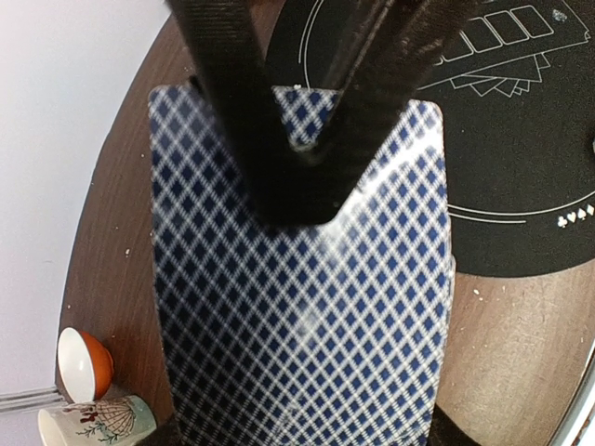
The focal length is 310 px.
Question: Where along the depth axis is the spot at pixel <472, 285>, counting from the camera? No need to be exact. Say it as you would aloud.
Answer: twenty-three centimetres

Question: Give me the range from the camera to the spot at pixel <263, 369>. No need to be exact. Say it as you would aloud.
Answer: six centimetres

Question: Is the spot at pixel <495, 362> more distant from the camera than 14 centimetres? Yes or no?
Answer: yes

